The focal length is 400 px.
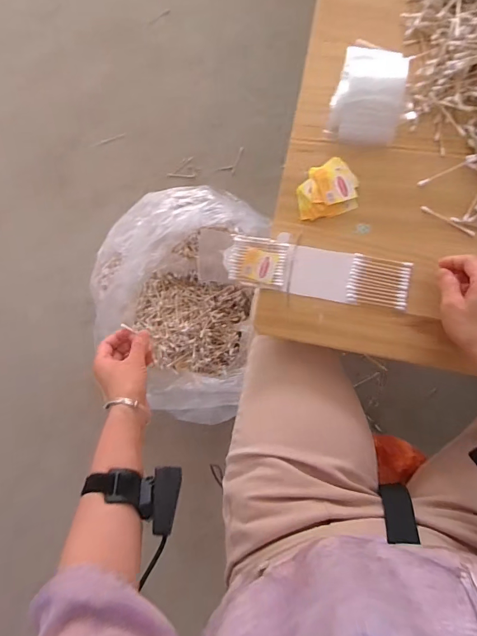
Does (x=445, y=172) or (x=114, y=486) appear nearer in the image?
(x=114, y=486)

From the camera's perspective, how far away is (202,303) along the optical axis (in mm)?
862

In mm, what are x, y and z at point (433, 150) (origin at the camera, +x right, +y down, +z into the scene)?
(233, -200, 473)

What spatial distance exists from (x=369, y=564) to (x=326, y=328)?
0.252 meters

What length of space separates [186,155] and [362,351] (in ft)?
2.388

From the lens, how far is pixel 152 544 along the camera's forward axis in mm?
885

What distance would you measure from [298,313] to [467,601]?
30.6 centimetres

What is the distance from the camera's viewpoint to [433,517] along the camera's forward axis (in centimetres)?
46.0

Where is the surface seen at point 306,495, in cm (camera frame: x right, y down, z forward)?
(7.4, 19.2, 42.9)

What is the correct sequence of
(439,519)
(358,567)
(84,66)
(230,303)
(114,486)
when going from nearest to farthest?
(358,567) < (114,486) < (439,519) < (230,303) < (84,66)

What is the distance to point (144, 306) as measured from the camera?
2.829 feet

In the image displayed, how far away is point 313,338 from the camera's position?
48.0 centimetres

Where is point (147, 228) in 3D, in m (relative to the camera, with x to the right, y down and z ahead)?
(-0.188, -0.186, 0.819)

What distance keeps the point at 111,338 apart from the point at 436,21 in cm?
56.0

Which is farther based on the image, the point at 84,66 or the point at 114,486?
the point at 84,66

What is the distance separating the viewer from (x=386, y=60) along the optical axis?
472 millimetres

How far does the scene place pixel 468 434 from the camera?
0.474m

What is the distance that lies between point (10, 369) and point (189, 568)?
3.011 feet

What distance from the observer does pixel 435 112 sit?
47.3 cm

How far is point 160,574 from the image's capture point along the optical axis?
0.853 m

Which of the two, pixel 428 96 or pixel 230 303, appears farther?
pixel 230 303

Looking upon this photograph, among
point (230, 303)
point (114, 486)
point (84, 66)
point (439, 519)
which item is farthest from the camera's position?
point (84, 66)

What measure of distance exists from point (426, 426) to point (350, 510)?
18.94 inches
